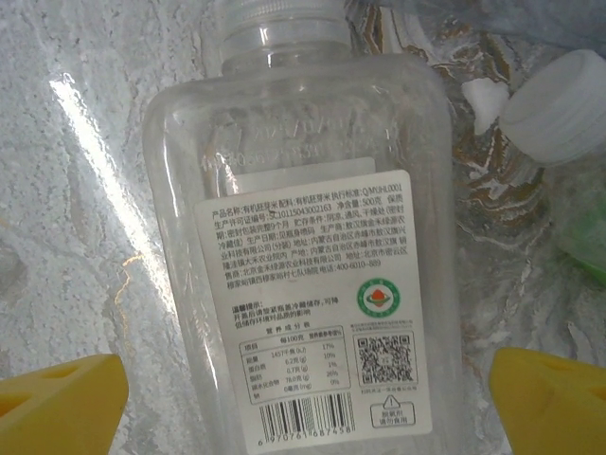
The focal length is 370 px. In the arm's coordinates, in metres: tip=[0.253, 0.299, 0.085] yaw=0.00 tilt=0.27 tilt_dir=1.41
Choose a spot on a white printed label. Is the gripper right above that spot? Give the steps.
White printed label: pixel (339, 388)
Where the gripper would land: (299, 282)
Error right in the image ≈ 0.010 m
Error up in the image ≈ -0.019 m
Image right, in the arm's axes = (cos(yaw), sin(yaw)) = (cos(0.00), sin(0.00)) = (1.000, 0.000)
Image up, in the arm's axes = (-sin(yaw), cos(yaw)) = (0.000, 1.000)
Move = error right × image right + error up × image up = 0.010 × (1.000, 0.000) + (-0.019) × (0.000, 1.000) = (0.010, -0.019) m
New position = tip + move = (0.253, 0.299) + (0.010, -0.019) = (0.263, 0.280) m
Length of the move = √(0.010² + (-0.019)²) = 0.021 m
Lined up (within 0.02 m)? 0.021 ≥ 0.02, so no
